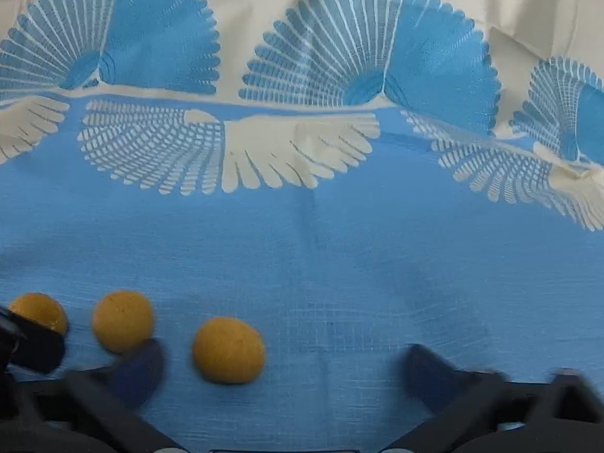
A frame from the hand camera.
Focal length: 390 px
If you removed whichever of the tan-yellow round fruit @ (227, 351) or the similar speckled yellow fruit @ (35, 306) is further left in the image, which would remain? The tan-yellow round fruit
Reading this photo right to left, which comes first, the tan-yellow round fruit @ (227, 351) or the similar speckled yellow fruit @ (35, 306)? The tan-yellow round fruit
